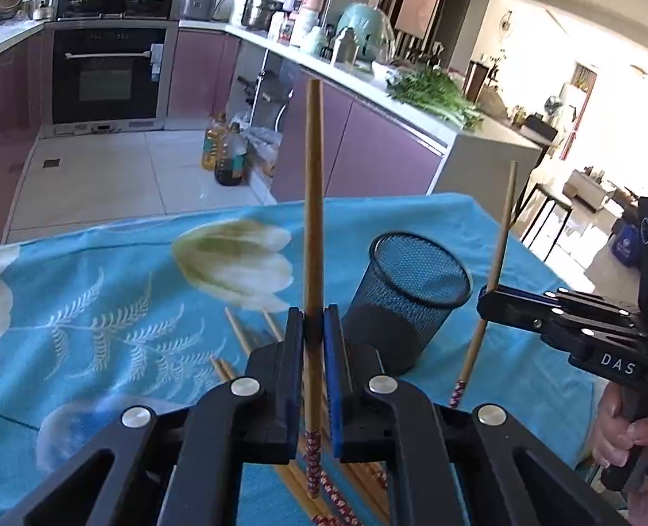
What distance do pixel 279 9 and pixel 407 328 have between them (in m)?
2.092

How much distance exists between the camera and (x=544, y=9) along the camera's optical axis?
3.320 meters

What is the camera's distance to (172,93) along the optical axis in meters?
2.001

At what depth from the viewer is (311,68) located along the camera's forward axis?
1207 millimetres

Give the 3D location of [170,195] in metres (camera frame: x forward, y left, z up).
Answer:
(1.633, 0.766, 0.327)

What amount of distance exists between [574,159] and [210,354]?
20.589ft

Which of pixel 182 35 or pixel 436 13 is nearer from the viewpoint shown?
pixel 182 35

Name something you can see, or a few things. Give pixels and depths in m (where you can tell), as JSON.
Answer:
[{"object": "cup", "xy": [413, 298], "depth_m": 0.238}, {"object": "cloth", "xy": [20, 373]}]

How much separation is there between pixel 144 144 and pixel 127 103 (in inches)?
12.86

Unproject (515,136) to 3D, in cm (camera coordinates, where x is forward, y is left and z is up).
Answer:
(109.6, -70.4, 44.2)

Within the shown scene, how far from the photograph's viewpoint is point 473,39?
11.632 feet

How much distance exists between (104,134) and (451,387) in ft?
7.963

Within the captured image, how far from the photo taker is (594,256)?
9.688 feet

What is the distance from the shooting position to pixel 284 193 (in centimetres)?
158.1

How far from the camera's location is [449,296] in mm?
280

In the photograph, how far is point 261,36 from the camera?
151.2 centimetres

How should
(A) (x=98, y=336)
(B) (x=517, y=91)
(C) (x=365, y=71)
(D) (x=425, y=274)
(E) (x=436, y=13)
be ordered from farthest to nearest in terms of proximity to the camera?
(B) (x=517, y=91), (E) (x=436, y=13), (C) (x=365, y=71), (D) (x=425, y=274), (A) (x=98, y=336)

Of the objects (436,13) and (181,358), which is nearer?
(181,358)
